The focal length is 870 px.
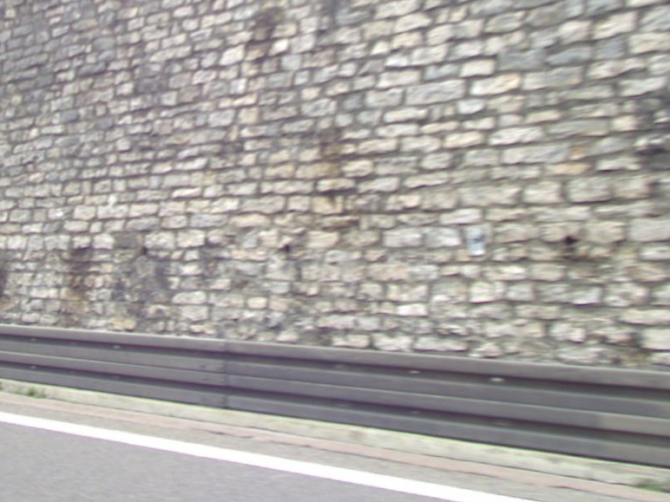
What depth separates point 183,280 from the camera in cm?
906

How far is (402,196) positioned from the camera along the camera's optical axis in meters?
7.98

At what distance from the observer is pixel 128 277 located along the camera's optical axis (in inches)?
371

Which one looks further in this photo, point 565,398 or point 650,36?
point 650,36

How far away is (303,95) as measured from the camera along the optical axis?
348 inches

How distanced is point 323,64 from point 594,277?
11.0ft

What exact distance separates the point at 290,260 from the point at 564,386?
2.90m

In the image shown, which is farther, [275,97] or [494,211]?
[275,97]

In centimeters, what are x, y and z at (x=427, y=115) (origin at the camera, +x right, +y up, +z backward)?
(79, 118, -804)

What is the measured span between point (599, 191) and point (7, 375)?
21.1ft

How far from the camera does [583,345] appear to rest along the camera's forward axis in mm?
6983

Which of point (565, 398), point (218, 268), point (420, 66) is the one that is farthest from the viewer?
point (218, 268)

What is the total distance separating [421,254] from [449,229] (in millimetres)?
322

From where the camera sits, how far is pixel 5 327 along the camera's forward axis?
34.1ft

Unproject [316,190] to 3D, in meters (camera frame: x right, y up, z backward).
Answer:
(-0.20, 0.57, -8.48)

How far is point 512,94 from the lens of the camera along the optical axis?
302 inches

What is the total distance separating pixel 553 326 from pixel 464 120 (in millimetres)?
1876

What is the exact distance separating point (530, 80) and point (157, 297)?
4242 mm

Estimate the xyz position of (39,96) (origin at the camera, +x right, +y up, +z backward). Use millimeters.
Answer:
(-3848, 1975, -10870)

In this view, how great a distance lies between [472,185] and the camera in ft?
25.2

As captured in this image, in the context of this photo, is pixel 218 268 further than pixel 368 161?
Yes

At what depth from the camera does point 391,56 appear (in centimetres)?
846

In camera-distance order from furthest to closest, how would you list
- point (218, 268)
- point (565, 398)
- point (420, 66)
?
point (218, 268) > point (420, 66) > point (565, 398)
